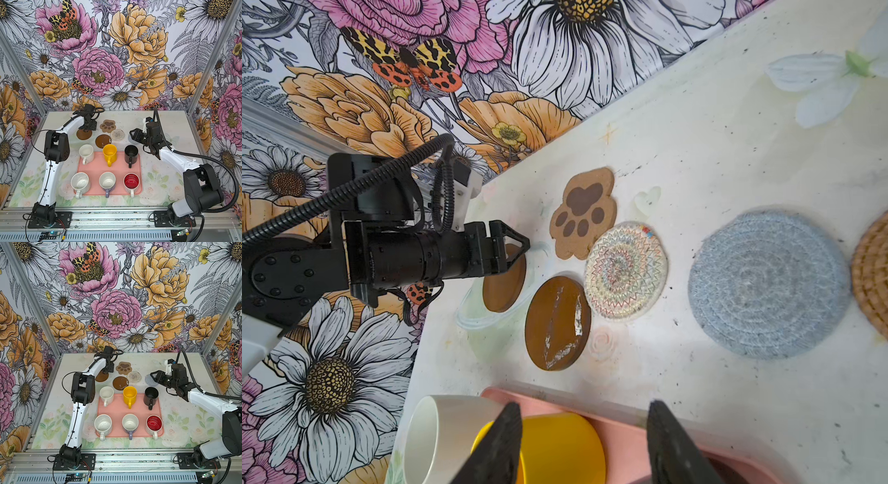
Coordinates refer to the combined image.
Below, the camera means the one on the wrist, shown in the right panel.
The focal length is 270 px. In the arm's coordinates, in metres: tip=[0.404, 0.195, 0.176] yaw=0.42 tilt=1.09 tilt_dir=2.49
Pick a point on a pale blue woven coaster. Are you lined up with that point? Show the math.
Pale blue woven coaster: at (768, 284)
Spot straight below the gripper: (728, 402)
Offset right in the image ≈ 0.046 m
Offset up in the image ≈ 0.075 m
Image right, in the arm's axes = (cos(yaw), sin(yaw)) = (cos(0.42), sin(0.42)) = (0.913, 0.408)
Image up, in the arm's axes = (-sin(yaw), cos(yaw)) = (-0.408, 0.913)
Move = offset right · image right + offset up · image up = 0.046 · (0.913, 0.408) + 0.075 · (-0.408, 0.913) = (0.011, 0.087) m
Goal = tip + move = (0.404, 0.195) + (0.011, 0.087) = (0.415, 0.282) m
Length of the move = √(0.011² + 0.087²) = 0.088 m
Lined up (within 0.02 m)? 0.088 ≥ 0.02, so no
